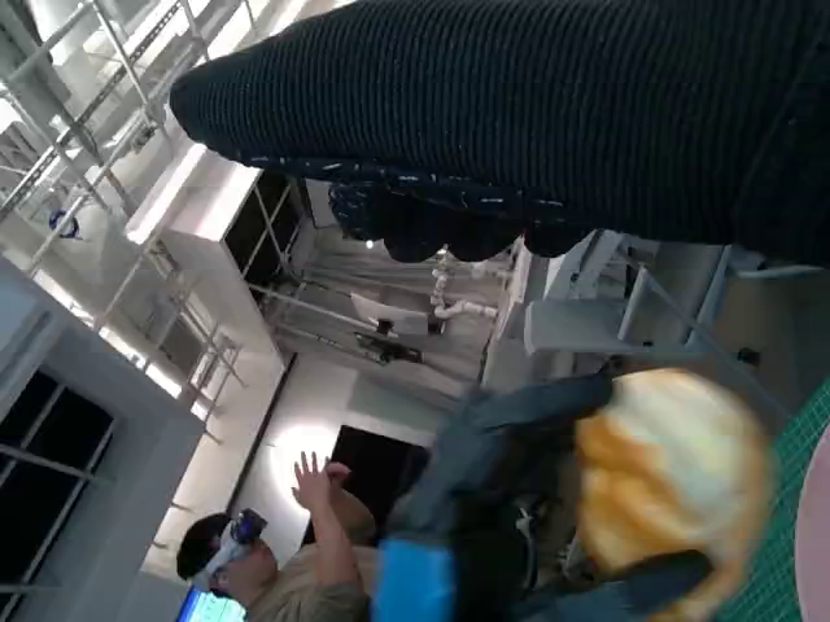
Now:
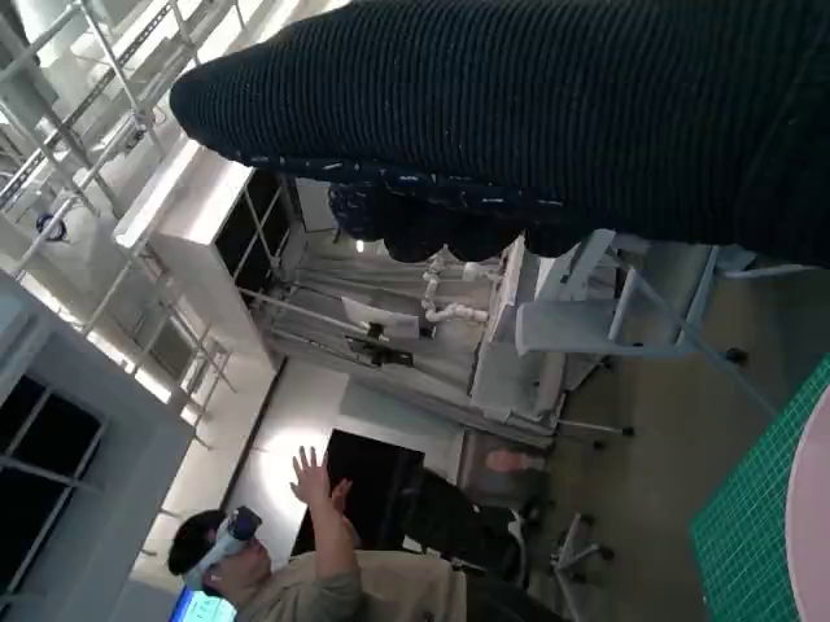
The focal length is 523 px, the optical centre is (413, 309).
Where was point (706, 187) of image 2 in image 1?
on the gripper
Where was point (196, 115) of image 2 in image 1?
on the gripper
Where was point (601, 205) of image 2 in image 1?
on the gripper
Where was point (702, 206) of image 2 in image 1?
on the gripper
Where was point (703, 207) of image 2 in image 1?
on the gripper
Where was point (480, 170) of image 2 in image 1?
on the gripper
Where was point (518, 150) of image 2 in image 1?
on the gripper
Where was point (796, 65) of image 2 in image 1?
on the gripper
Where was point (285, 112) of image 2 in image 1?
on the gripper
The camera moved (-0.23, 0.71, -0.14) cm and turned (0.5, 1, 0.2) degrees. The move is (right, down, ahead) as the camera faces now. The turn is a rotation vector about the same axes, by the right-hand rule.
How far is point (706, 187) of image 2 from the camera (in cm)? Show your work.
Match in image 1: it moves with the camera, so can't triangulate
Estimated depth: about 6.8 cm
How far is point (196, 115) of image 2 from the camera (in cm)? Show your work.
Match in image 1: it moves with the camera, so can't triangulate
Estimated depth: about 9.2 cm
